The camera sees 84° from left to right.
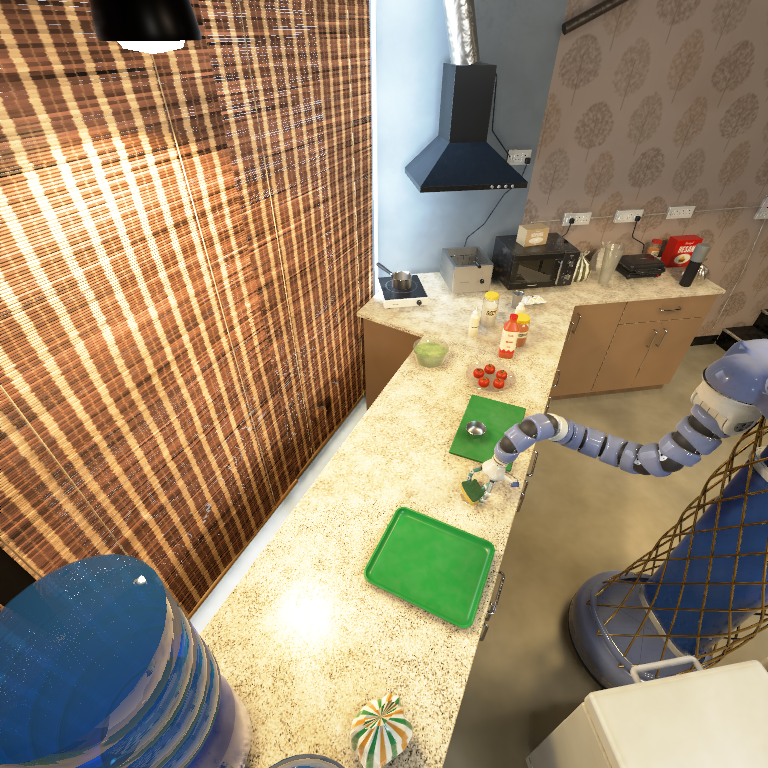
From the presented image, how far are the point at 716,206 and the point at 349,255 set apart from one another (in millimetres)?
2801

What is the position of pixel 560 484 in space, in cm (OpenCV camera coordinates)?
(116.2, 66.2, 280.8)

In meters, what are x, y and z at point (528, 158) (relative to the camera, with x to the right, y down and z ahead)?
(0.912, -1.423, 2.692)

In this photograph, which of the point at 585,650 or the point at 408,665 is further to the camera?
the point at 585,650

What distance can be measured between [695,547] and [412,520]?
114.9 cm

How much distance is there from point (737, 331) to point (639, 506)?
2412 millimetres

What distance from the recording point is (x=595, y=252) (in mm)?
3250

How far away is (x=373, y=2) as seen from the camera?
2141mm

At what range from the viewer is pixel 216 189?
4.911 feet

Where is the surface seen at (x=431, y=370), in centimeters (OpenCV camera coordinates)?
(25.0, -7.1, 224.1)

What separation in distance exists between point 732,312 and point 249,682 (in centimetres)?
466.8

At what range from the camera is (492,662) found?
2.018 m

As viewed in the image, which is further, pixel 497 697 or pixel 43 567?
pixel 497 697

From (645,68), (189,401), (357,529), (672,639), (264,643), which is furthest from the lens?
(645,68)

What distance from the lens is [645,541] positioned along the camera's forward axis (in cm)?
249.5

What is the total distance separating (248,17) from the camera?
143.2 cm

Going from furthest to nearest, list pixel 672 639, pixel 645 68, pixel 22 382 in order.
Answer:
1. pixel 645 68
2. pixel 672 639
3. pixel 22 382

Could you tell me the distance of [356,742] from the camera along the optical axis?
3.281ft

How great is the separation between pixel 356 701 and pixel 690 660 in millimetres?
988

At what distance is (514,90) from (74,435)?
279.2 cm

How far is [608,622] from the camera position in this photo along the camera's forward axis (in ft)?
6.325

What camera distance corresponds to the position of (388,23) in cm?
220.8

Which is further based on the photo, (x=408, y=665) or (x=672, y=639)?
(x=672, y=639)
